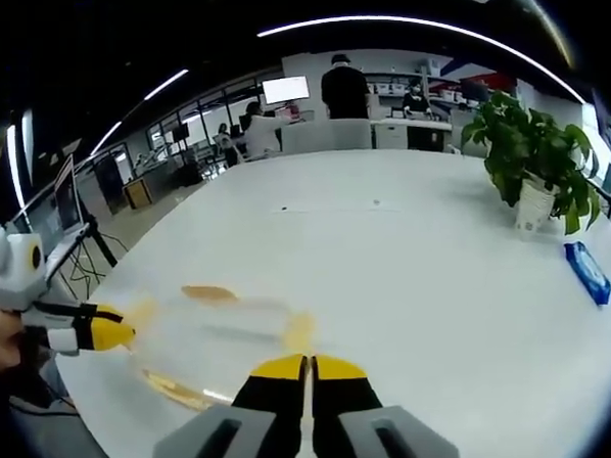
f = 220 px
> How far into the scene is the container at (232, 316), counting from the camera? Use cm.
25.3
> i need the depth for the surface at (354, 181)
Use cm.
59.3
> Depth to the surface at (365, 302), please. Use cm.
24.2
